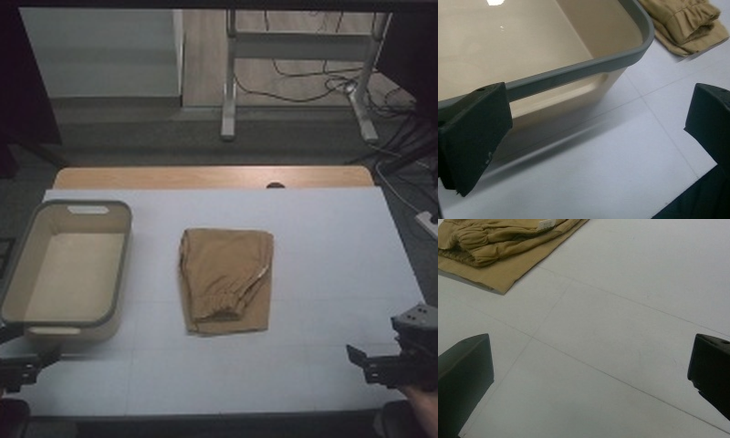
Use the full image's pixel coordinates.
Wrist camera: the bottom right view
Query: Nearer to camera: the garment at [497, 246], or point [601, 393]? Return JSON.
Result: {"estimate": "point [601, 393]"}
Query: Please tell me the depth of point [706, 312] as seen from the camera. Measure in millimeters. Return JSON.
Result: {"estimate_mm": 227}
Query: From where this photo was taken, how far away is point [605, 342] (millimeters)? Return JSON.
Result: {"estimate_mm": 208}
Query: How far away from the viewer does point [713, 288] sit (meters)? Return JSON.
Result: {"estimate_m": 0.244}
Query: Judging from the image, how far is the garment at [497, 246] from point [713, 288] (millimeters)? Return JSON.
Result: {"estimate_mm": 272}
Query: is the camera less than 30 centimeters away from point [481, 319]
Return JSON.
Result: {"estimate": true}
